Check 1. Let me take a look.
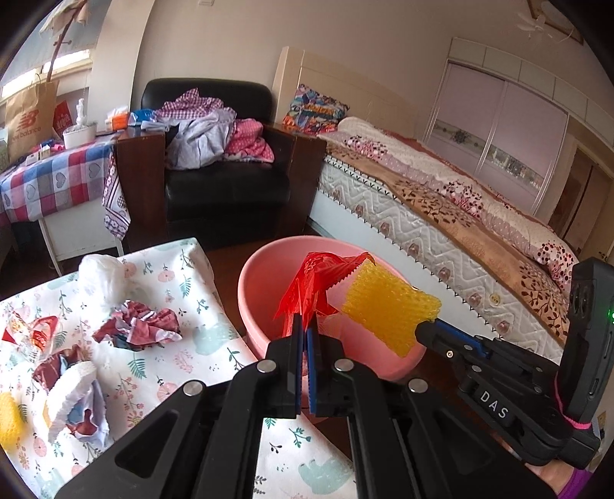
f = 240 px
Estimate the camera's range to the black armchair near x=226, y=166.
926 millimetres
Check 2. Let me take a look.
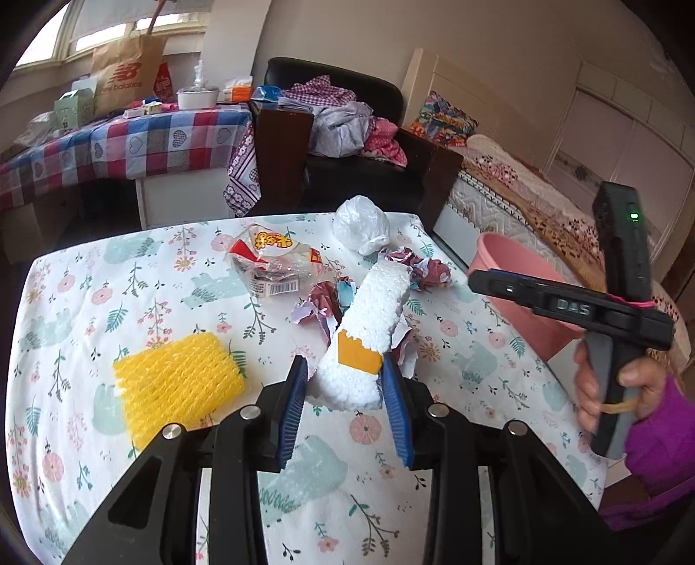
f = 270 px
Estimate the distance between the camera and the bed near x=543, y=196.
985 millimetres
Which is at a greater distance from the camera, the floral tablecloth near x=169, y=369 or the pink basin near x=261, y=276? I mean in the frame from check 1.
the pink basin
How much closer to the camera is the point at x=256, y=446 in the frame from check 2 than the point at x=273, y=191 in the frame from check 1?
943 millimetres
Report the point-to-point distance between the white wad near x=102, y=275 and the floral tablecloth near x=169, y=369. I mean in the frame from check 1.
118 millimetres
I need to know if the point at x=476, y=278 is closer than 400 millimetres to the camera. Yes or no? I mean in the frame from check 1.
no
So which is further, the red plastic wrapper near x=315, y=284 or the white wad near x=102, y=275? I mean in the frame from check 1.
the white wad
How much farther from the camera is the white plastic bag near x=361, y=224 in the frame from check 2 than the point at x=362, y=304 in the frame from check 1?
68 millimetres
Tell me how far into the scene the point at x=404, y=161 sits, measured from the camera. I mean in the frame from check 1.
1057 millimetres
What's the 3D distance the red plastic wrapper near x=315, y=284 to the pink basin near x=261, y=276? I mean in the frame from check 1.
153 millimetres
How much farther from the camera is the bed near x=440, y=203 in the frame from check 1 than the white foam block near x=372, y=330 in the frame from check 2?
694 millimetres
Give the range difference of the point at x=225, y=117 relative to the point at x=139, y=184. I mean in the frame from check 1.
273 millimetres
